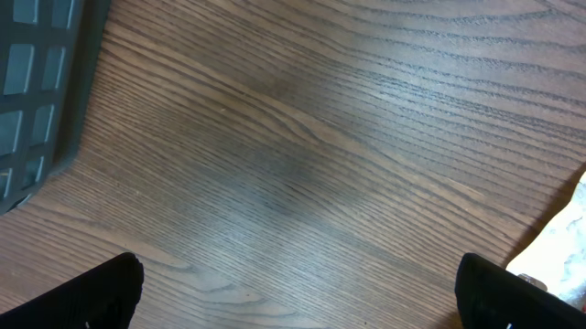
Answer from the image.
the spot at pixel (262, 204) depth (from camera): 23.9 centimeters
